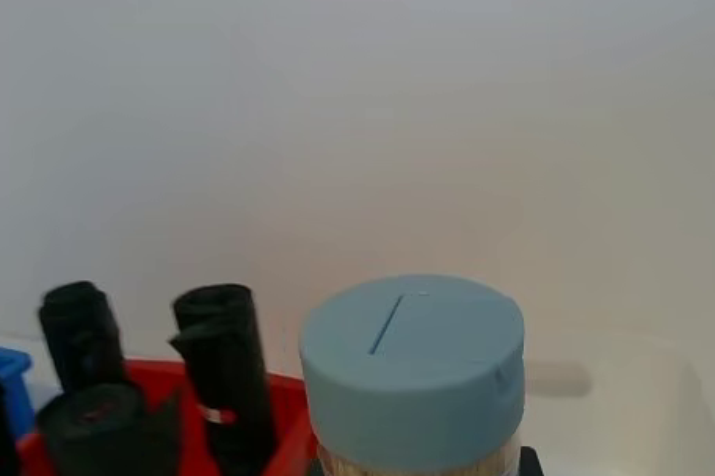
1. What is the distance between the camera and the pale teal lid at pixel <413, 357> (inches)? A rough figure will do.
about 4 inches
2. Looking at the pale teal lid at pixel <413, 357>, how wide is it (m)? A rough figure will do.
about 0.04 meters
